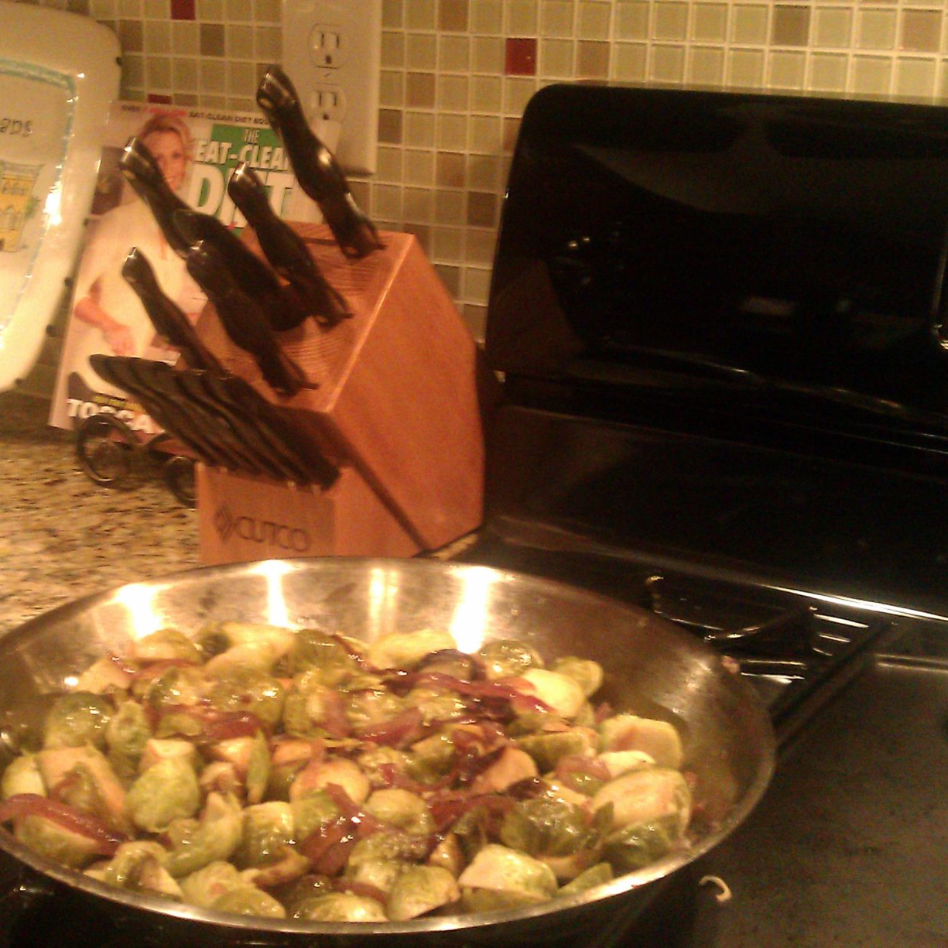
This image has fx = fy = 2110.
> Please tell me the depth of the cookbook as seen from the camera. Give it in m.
1.5 meters.
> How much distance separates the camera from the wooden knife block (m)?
1.2 meters.
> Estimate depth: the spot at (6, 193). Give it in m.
1.6 meters.
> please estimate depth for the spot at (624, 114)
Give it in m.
1.2 meters.
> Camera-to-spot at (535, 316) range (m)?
1.3 meters.
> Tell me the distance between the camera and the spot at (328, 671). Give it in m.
1.1 meters.
